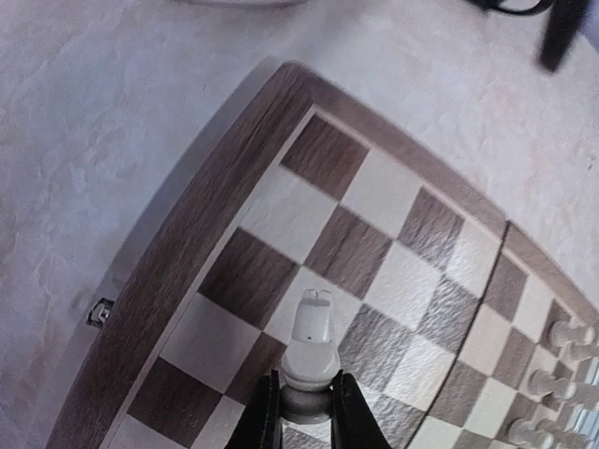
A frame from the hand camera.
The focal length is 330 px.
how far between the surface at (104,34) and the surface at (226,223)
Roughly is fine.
15 centimeters.

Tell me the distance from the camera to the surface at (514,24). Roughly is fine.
24 centimeters.

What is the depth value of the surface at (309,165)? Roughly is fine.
14 centimeters.

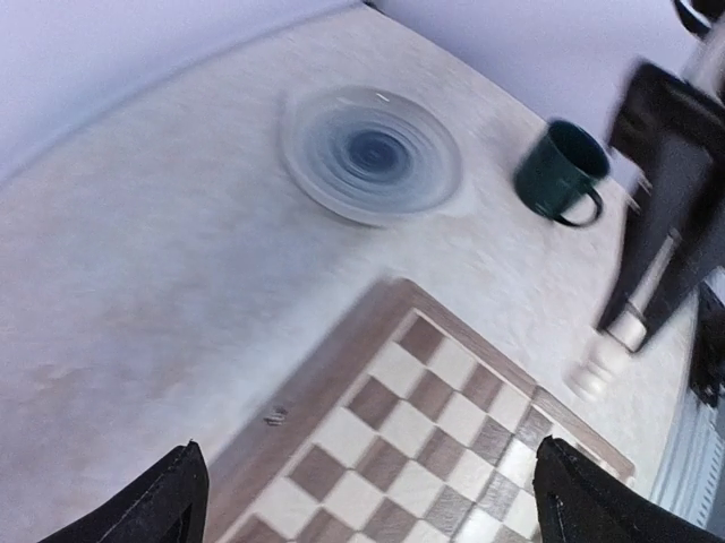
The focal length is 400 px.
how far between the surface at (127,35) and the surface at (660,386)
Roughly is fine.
72 centimeters.

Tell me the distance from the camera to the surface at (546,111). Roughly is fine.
60 centimeters.

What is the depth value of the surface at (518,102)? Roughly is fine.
54 centimeters.

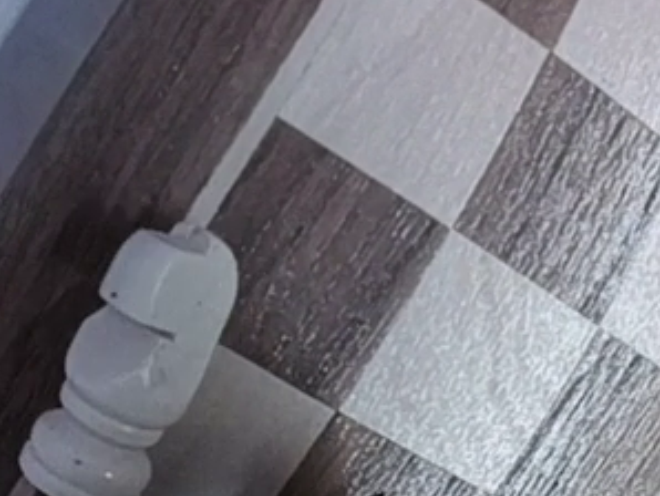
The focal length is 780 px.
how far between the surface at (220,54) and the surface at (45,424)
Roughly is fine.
6 centimeters.

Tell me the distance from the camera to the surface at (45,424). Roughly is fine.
10 centimeters.

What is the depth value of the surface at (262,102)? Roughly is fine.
10 centimeters.

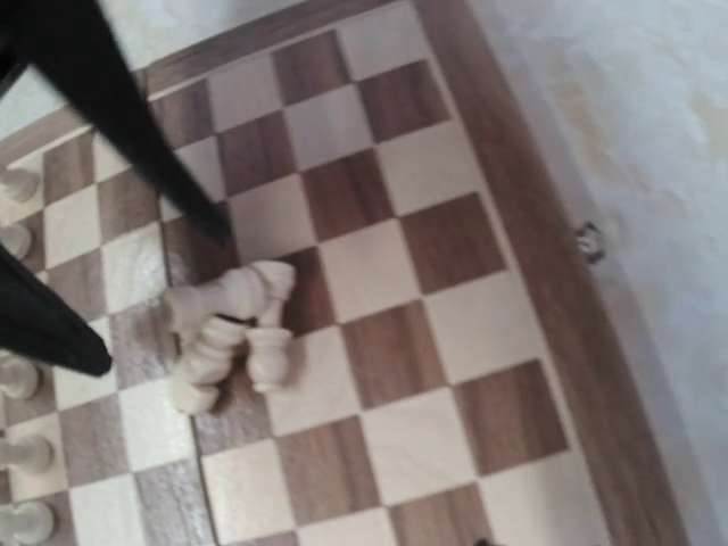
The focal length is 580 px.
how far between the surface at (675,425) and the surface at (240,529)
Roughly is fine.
15 centimeters.

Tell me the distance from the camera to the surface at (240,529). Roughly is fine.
18 centimeters.

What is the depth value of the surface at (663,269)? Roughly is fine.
20 centimeters.

